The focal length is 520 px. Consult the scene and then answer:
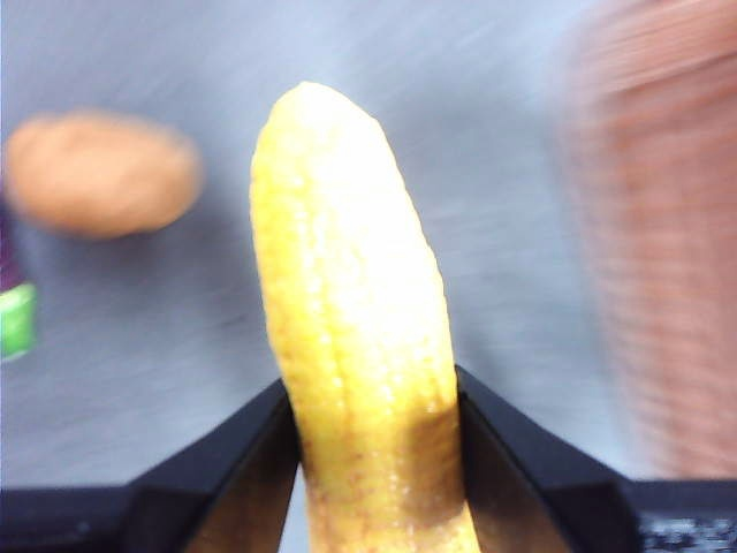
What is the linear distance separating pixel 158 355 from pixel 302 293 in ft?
0.729

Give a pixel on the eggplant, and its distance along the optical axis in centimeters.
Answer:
(14, 312), 25.2 centimeters

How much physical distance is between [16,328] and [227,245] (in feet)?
0.398

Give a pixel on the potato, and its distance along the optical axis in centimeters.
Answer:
[101, 173], 26.4 centimeters

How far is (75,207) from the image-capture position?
268 millimetres

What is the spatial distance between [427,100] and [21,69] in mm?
297

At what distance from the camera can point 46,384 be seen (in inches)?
10.52

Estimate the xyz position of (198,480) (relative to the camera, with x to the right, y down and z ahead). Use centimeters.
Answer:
(-3.0, 3.4, 8.9)

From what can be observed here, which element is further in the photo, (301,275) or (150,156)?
(150,156)

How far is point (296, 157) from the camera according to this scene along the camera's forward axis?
0.341 feet

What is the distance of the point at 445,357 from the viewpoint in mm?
114

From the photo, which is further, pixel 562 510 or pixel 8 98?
pixel 8 98

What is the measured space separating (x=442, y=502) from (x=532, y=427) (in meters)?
0.026

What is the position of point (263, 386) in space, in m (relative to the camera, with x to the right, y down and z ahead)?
(-0.068, 0.065, 0.311)

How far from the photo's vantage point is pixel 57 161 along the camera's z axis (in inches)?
10.16

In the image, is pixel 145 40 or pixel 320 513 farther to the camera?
pixel 145 40

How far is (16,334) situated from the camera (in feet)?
0.833

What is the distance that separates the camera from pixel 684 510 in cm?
6.7

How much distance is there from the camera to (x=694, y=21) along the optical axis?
0.799 ft
